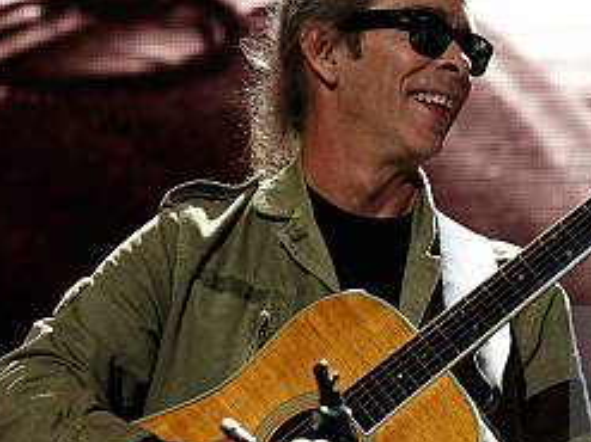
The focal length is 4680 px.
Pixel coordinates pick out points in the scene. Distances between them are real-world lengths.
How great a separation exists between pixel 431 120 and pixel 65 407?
2.92ft

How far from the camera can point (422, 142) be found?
854 cm

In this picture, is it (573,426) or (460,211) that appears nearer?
(573,426)

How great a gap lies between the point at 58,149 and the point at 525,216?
3.68ft

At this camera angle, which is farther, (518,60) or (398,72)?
(518,60)

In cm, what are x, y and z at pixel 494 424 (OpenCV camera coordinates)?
(35, 36, 831)

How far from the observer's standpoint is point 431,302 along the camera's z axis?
840cm

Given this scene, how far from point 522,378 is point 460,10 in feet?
2.32

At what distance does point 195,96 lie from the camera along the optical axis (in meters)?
10.7

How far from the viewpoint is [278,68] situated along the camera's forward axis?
30.1ft

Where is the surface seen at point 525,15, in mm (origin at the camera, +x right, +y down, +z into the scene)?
(508, -455, 10340)

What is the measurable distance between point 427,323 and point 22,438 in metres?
0.75

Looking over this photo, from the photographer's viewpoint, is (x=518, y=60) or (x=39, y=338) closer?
(x=39, y=338)

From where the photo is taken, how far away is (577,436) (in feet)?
27.5

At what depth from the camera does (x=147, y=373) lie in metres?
8.60

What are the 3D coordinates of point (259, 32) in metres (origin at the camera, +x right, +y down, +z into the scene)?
(-0.08, -0.43, 10.61)

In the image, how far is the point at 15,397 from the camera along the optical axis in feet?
27.4

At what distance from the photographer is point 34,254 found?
421 inches

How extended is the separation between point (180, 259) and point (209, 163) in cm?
200

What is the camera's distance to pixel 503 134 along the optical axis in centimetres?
1037

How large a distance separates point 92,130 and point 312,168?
1.94 meters
